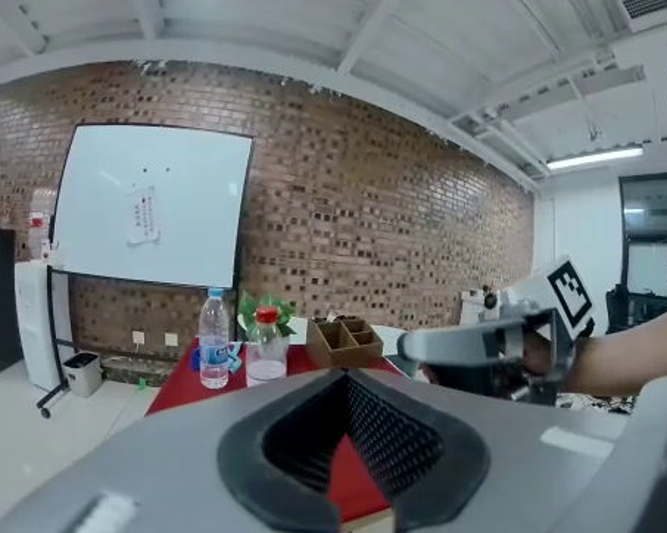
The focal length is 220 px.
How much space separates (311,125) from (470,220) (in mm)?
1937

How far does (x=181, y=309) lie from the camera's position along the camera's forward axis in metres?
1.39

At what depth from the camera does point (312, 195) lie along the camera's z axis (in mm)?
1631

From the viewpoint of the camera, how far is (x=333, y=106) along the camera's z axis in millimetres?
1632

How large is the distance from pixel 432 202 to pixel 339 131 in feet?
3.62

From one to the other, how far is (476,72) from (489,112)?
411mm

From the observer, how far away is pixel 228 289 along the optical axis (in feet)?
3.95

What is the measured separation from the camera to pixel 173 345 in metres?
1.37

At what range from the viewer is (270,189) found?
152.2 cm

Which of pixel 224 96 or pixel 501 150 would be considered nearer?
pixel 224 96

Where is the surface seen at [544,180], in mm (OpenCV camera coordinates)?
(3439, -1419, 2634)

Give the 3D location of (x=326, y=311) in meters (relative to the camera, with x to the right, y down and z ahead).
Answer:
(-0.059, 0.355, 1.730)

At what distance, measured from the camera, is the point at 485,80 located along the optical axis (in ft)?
4.89

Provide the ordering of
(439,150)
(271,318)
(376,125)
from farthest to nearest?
(439,150)
(376,125)
(271,318)

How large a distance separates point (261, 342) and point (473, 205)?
2709mm

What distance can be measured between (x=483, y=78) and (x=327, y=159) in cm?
178.5

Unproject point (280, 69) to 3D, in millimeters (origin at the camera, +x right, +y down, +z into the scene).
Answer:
(-451, -1604, 1439)

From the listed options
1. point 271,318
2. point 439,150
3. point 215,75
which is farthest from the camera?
point 439,150

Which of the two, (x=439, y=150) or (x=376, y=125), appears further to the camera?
(x=439, y=150)

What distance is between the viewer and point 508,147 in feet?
7.78

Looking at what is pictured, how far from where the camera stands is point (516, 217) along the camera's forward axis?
8.510 feet

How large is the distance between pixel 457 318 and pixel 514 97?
2.33 m

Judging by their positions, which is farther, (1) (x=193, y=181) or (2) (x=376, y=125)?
(2) (x=376, y=125)
